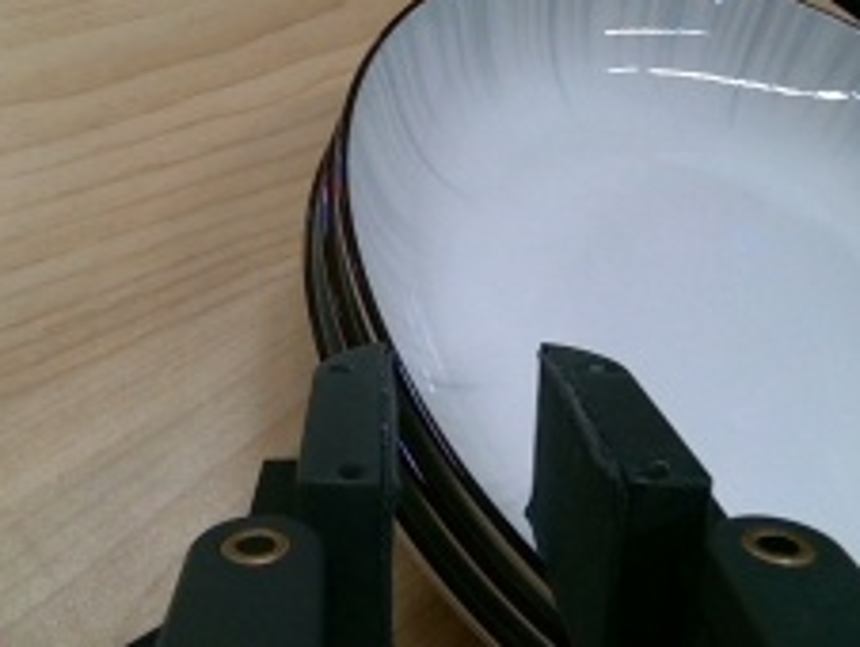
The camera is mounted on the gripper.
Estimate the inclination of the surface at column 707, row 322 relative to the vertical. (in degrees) 84°
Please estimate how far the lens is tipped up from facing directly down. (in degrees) 42°
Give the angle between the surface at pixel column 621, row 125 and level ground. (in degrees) 25°
